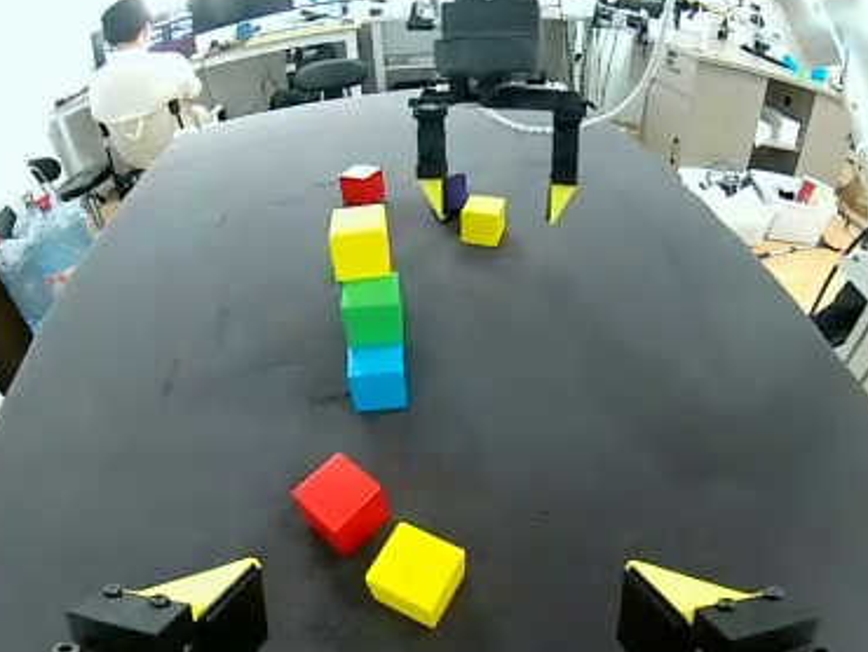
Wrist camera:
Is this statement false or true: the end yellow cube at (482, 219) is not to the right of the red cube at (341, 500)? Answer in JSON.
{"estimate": "false"}

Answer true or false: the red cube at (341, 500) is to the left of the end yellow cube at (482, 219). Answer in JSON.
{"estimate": "true"}

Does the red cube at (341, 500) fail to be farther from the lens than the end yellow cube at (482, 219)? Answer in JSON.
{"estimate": "yes"}

